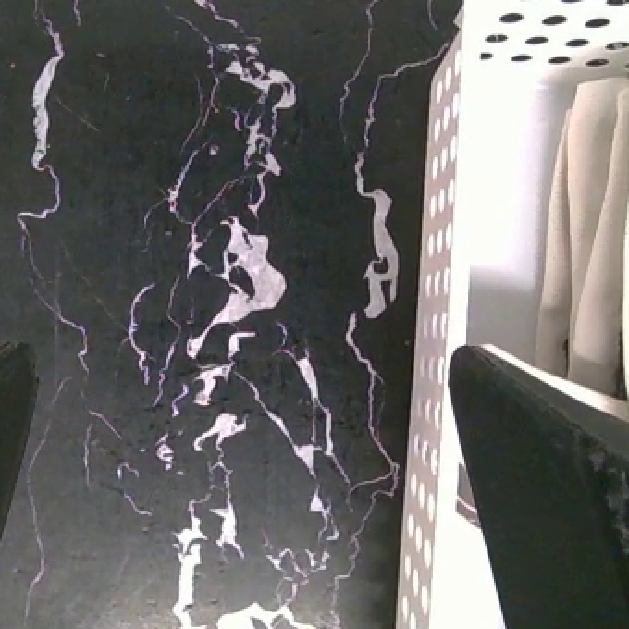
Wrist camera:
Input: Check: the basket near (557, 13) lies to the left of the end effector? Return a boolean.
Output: false
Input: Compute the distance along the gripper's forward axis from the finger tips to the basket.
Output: It's 5.5 in.
